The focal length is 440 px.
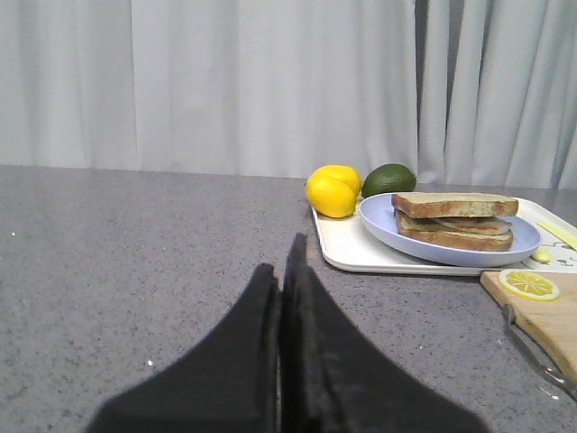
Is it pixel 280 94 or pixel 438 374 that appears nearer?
pixel 438 374

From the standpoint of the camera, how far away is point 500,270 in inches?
19.89

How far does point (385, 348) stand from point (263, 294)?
31.2 centimetres

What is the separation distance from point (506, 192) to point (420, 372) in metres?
0.590

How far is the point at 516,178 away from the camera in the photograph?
33.98 inches

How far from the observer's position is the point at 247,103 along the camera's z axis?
2.599ft

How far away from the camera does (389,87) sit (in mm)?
783

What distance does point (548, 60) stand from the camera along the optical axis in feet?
2.557

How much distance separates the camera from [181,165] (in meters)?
0.821

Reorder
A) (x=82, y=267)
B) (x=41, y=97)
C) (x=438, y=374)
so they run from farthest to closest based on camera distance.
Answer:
(x=41, y=97)
(x=82, y=267)
(x=438, y=374)

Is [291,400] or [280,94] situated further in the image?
[280,94]

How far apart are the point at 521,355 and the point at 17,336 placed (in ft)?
1.401

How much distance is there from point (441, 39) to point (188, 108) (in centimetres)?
44.9

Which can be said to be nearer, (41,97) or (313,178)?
(313,178)

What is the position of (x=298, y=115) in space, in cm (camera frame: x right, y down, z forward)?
(1.7, -14.7, 80.4)

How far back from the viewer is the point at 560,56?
2.576 feet

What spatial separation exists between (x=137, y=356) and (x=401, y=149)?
613 millimetres

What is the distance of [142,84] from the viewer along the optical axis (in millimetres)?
762

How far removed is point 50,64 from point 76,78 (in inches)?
1.82

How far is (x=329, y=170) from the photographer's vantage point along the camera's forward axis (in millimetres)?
681

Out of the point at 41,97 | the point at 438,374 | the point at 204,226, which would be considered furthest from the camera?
the point at 41,97

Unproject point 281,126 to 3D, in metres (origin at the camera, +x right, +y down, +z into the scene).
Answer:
(-0.014, -0.128, 0.810)

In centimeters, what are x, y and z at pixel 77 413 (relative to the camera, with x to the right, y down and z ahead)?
(-14.3, 14.6, 30.0)
